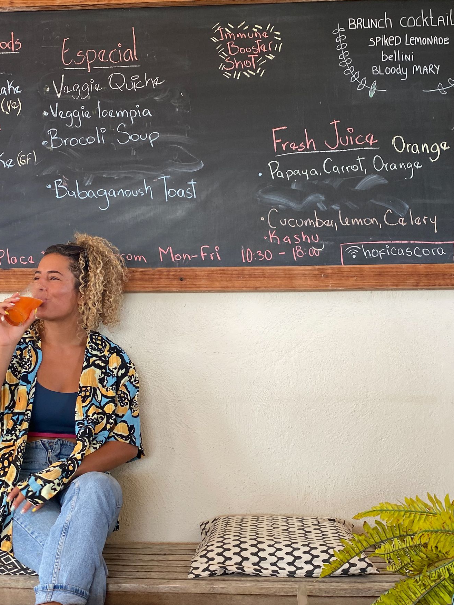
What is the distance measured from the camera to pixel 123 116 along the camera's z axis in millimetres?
2431

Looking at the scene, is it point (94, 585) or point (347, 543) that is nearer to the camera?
point (347, 543)

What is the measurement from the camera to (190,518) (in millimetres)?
2301

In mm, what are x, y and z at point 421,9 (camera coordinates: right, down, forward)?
(667, -1006, 2444)

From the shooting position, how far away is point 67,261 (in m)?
2.23

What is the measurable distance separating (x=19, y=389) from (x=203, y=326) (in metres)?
0.66

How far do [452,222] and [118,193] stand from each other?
115cm

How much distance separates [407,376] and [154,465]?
0.93 metres

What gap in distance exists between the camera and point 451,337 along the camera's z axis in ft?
7.63

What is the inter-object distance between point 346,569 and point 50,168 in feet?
5.41

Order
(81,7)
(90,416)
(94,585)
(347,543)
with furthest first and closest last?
(81,7), (90,416), (94,585), (347,543)

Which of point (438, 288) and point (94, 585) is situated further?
point (438, 288)

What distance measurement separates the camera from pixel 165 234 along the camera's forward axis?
2374 millimetres

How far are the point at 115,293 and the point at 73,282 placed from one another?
0.14 metres

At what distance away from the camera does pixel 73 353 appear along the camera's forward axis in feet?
7.41

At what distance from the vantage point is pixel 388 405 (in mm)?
2320

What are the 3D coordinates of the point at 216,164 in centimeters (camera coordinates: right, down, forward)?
(-4, -48, 240)

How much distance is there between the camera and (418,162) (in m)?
2.38

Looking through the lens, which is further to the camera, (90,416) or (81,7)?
(81,7)

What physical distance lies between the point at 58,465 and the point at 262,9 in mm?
1708

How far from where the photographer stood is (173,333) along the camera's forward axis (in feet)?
7.78

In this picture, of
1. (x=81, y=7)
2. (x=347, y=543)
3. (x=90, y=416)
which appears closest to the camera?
(x=347, y=543)

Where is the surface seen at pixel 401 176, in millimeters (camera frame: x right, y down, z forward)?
(595, -427, 2375)
